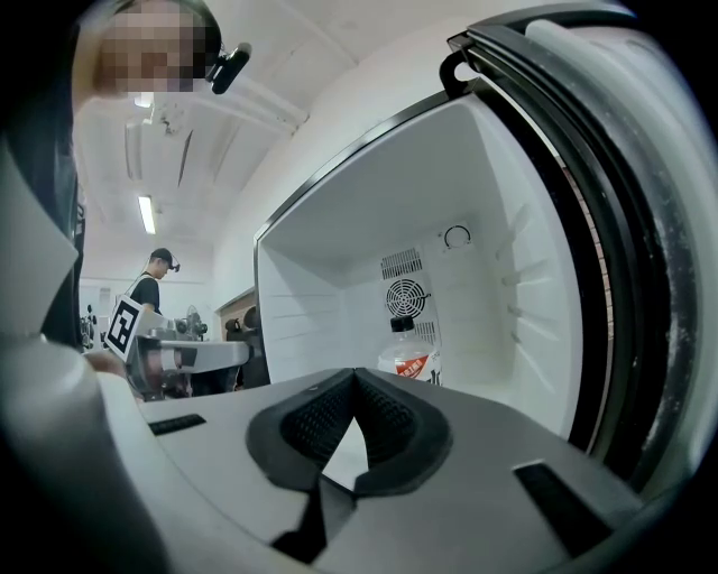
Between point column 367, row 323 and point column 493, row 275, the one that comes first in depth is point column 493, row 275.
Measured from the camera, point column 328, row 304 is 0.400 meters away.
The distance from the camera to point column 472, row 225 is 0.257 meters.
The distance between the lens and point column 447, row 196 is 0.210 meters.
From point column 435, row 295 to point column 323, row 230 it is 0.237 meters.
